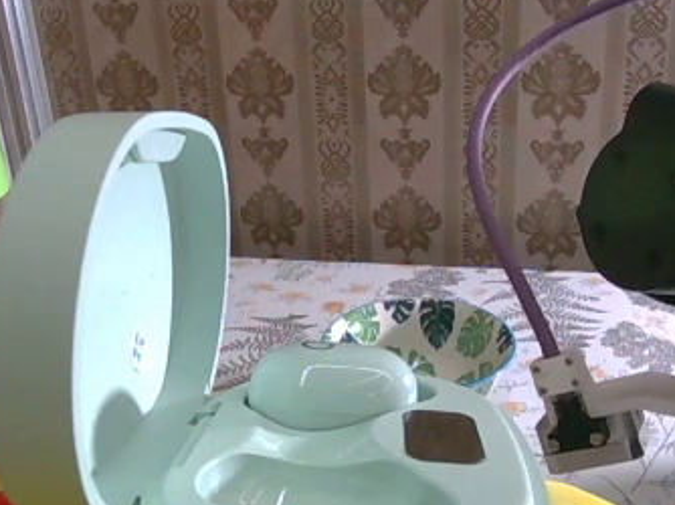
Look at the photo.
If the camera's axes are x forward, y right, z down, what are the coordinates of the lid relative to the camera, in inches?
[2.9, -1.0, 0.1]

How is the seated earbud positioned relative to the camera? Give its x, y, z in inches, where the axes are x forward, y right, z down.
[3.8, -0.2, 0.6]

